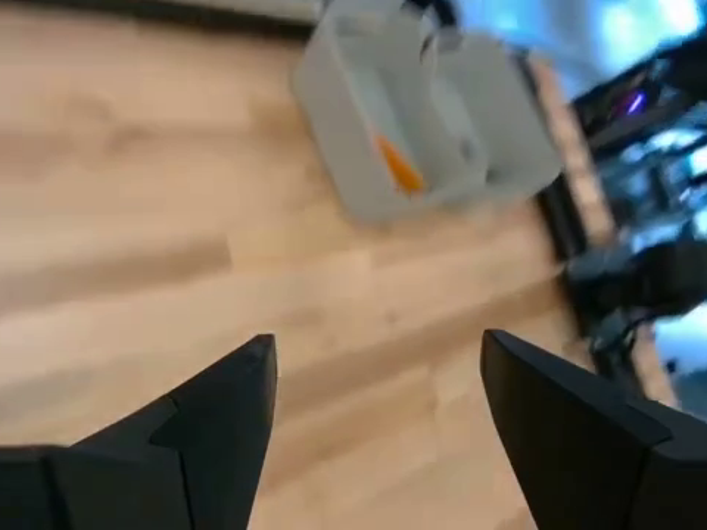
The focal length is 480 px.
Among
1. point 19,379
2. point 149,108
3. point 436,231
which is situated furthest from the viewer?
point 436,231

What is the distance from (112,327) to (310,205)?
0.678 feet

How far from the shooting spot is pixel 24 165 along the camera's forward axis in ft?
1.05

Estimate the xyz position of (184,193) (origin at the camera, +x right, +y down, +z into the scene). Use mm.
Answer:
(-138, -58, 384)

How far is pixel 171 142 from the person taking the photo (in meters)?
0.39

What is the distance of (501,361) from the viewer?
9.6 cm

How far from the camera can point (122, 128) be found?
366 millimetres

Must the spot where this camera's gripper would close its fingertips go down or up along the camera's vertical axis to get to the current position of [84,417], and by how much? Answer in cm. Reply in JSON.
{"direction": "down", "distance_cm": 8.0}

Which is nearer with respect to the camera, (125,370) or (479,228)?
(125,370)

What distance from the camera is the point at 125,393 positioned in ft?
1.05

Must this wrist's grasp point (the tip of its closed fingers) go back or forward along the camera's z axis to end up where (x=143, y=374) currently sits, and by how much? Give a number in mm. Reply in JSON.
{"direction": "forward", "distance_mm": 221}

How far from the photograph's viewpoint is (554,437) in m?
0.08

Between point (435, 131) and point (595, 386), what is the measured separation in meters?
0.47

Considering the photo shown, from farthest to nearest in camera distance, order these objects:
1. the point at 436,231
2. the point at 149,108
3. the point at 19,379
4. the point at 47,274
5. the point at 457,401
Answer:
1. the point at 436,231
2. the point at 457,401
3. the point at 149,108
4. the point at 47,274
5. the point at 19,379

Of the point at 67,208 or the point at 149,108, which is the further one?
the point at 149,108

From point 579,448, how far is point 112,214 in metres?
0.35

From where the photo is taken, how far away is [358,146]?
423mm

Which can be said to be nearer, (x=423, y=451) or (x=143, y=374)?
(x=143, y=374)

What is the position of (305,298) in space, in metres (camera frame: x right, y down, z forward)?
(-0.043, 0.030, 0.425)

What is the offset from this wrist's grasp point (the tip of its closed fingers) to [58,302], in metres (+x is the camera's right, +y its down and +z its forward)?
(-0.204, 0.005, 0.201)

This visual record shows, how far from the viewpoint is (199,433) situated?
0.204ft

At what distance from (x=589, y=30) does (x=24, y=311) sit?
3357 mm

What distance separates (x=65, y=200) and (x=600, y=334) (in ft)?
2.10

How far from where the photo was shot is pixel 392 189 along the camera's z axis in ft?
1.34

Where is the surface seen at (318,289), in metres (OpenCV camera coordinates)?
(-0.032, 0.022, 0.436)

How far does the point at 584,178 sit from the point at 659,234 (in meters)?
1.95

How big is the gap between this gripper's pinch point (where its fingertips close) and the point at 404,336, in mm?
378
